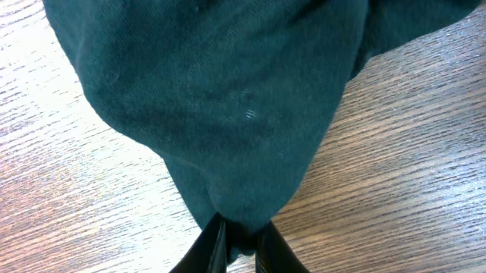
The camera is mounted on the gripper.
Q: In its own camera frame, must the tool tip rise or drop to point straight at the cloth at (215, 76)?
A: The gripper, to aim squarely at the cloth at (215, 76), must move in the image up.
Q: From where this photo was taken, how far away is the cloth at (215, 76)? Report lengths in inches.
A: The range from the camera to the cloth at (215, 76) is 3.0 in.
